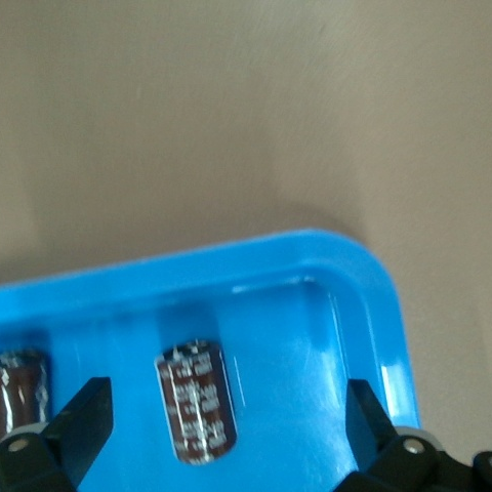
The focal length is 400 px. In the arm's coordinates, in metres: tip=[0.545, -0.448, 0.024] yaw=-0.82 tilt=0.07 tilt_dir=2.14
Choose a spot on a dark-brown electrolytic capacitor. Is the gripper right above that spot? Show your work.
Dark-brown electrolytic capacitor: pixel (196, 403)
Where the gripper would land: (231, 394)
Gap right in the image ≈ -0.013 m
Gap up in the image ≈ -0.001 m
Image right, in the arm's axes = (cos(yaw), sin(yaw)) = (cos(-0.82), sin(-0.82)) = (0.682, -0.731)
Image up, in the arm's axes = (-sin(yaw), cos(yaw)) = (0.731, 0.682)
Move = gap right · image right + gap up · image up = -0.013 · (0.682, -0.731) + (-0.001) · (0.731, 0.682) = (-0.010, 0.009) m
New position = tip + move = (0.545, -0.448) + (-0.010, 0.009) = (0.535, -0.439) m
Length of the move = √((-0.010)² + 0.009²) = 0.013 m
Lined up (within 0.02 m)? 0.013 < 0.02, so yes
